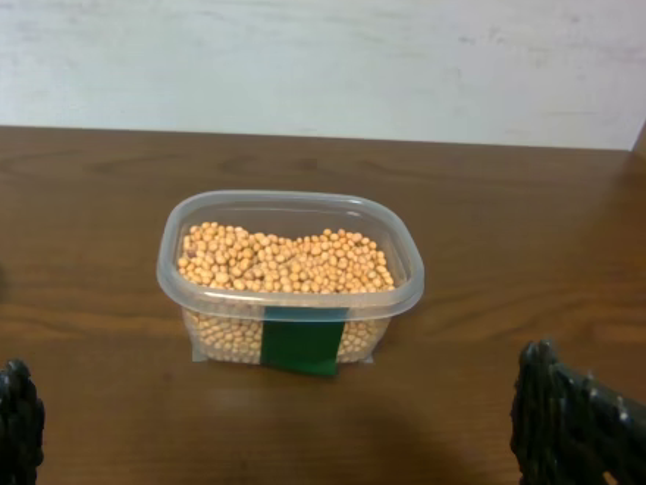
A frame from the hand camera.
Check whether the distance from the camera to point (425, 424) is below 5 inches. Return a boolean.
False

Checking: how far is point (457, 119) from my camera right now? I need it in inches.
25.5

Quick one: point (492, 181) or point (357, 429), which is farther out from the camera?
point (492, 181)

Measure the straight-line distance from point (357, 429) to point (457, 119). I need it in inches.
18.9

What's the depth of point (34, 438) in this frame? I need it in inches.
3.5

